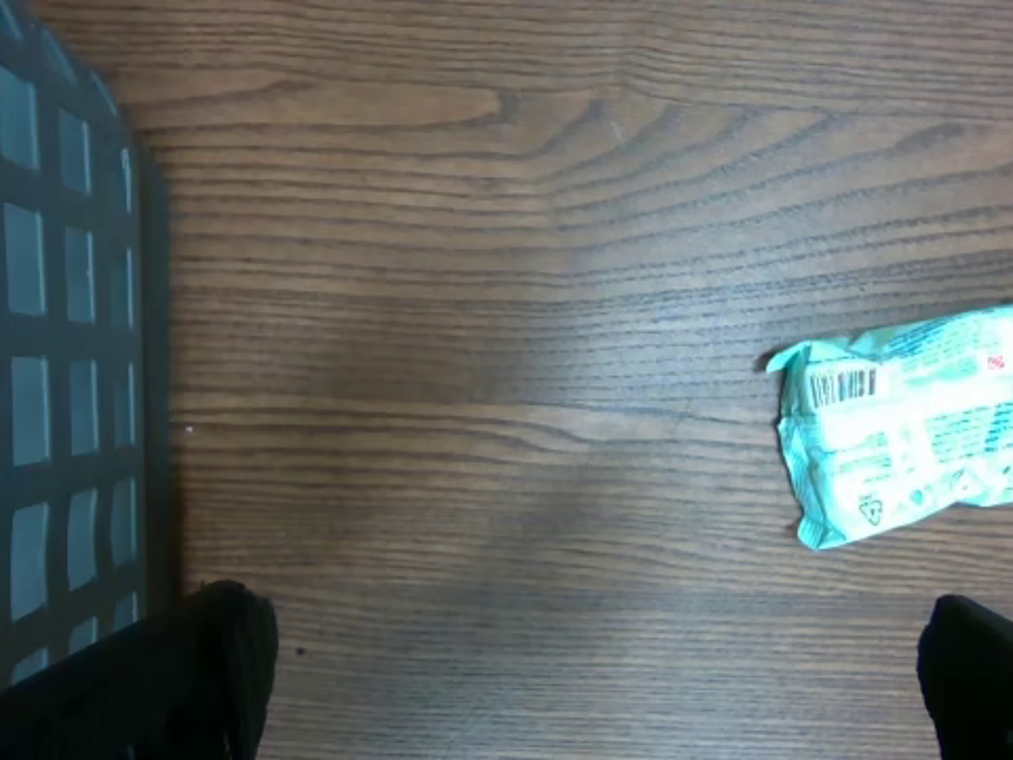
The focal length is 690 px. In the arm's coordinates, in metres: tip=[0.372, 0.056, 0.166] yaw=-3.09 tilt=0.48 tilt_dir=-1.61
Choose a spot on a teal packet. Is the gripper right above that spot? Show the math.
Teal packet: pixel (948, 410)
Going straight down, the gripper lands at: (566, 480)
Offset right in the picture ≈ 0.139 m
Offset up in the picture ≈ 0.029 m
Picture right, in the arm's axes = (cos(yaw), sin(yaw)) = (cos(-3.09), sin(-3.09)) = (-0.999, -0.052)
Picture up, in the arm's axes = (-sin(yaw), cos(yaw)) = (0.052, -0.999)
Move = offset right * picture right + offset up * picture up = 0.139 * (-0.999, -0.052) + 0.029 * (0.052, -0.999) = (-0.137, -0.036) m
New position = tip + move = (0.372, 0.056) + (-0.137, -0.036) = (0.235, 0.020) m
Length of the move = sqrt((-0.137)^2 + (-0.036)^2) = 0.142 m
Lined up (within 0.02 m)? 0.142 >= 0.02, so no
